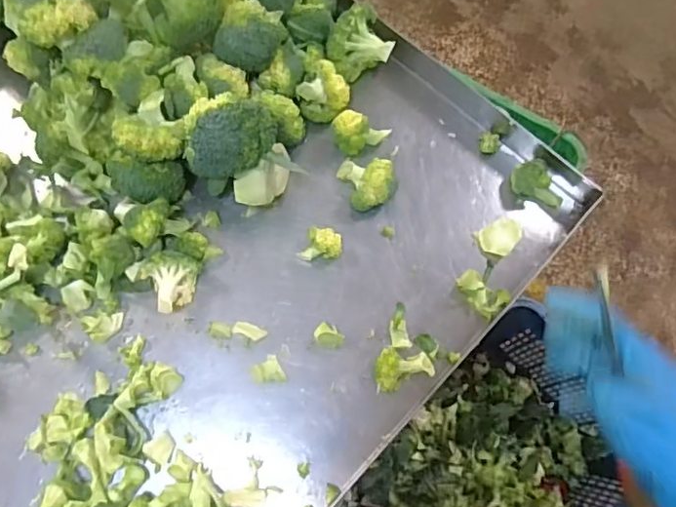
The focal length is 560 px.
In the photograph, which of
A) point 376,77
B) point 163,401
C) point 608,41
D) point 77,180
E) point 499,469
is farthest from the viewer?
point 608,41

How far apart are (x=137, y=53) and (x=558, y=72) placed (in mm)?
1337

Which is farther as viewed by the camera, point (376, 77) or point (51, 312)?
point (376, 77)

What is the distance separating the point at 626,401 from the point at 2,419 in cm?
47.5

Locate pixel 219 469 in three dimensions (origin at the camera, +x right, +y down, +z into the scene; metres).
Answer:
(-0.095, 0.174, 0.449)

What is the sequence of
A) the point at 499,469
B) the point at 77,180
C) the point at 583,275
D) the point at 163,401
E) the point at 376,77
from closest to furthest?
the point at 163,401 → the point at 77,180 → the point at 376,77 → the point at 499,469 → the point at 583,275

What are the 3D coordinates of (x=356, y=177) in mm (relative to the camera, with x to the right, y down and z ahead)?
(17, -70, 514)

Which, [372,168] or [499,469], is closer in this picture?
[372,168]

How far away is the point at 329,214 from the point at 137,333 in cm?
20.1

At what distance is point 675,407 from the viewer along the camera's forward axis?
34.0 centimetres

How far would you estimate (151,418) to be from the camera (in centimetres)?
46.2

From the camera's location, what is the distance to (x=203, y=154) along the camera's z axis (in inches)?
17.82

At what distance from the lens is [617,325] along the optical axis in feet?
1.172

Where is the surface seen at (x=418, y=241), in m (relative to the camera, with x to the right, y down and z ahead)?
(0.075, -0.011, 0.517)

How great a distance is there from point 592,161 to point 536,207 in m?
1.051

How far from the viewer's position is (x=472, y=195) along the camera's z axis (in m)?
0.526

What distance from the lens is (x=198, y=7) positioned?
0.459 m

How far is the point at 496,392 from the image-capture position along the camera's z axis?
1.194 m

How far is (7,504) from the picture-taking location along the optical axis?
0.439 meters

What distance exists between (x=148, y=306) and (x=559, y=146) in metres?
0.950

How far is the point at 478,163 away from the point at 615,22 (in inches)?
55.08

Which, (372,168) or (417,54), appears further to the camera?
(417,54)

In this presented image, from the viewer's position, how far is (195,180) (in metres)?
0.530
